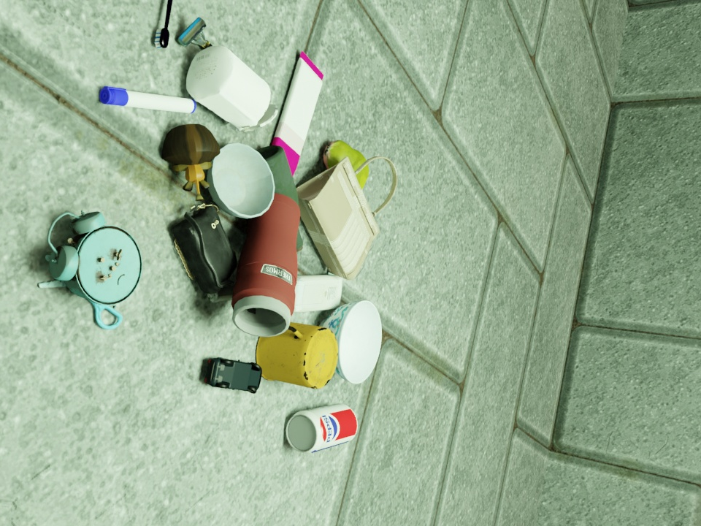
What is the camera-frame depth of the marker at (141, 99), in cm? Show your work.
Opposite edges: (98, 94), (196, 106)
Physical size across the line of sight ≈ 12.1 cm
Size in pixels = √((196 - 98)² + (106 - 94)²) = 99 px
Focal length ≈ 670 px
Depth = focal length · physical size / size in pixels = 670 · 12.1 / 99 = 81.9 cm
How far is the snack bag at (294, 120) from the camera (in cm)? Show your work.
Opposite edges: (303, 52), (291, 173)
Physical size across the line of sight ≈ 19.4 cm
Size in pixels = √((303 - 291)² + (173 - 52)²) = 122 px
Depth = focal length · physical size / size in pixels = 670 · 19.4 / 122 = 106.5 cm
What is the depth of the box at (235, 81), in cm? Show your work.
Opposite edges: (195, 55), (269, 121)
Physical size across the line of sight ≈ 13.5 cm
Size in pixels = √((269 - 195)² + (121 - 55)²) = 99 px
Depth = focal length · physical size / size in pixels = 670 · 13.5 / 99 = 91.4 cm
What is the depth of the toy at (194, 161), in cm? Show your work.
Opposite edges: (197, 123), (197, 198)
Physical size across the line of sight ≈ 9.6 cm
Size in pixels = 198 - 123 = 75 px
Depth = focal length · physical size / size in pixels = 670 · 9.6 / 75 = 85.8 cm
